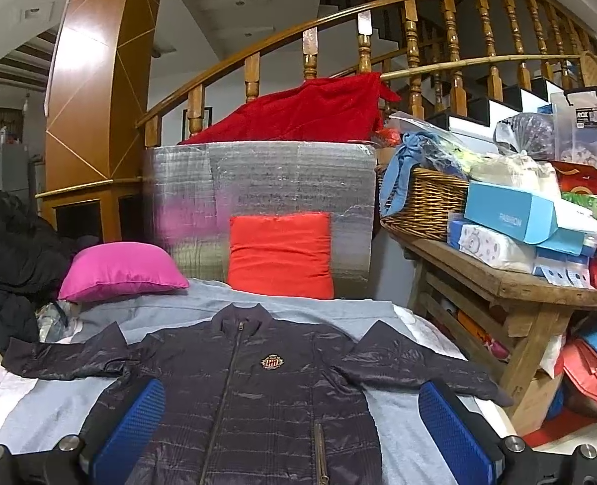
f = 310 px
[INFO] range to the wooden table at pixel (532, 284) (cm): 50.9
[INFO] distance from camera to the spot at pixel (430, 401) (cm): 9.7
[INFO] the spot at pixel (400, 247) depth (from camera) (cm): 130.7
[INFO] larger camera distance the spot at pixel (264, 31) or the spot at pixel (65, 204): spot at pixel (264, 31)
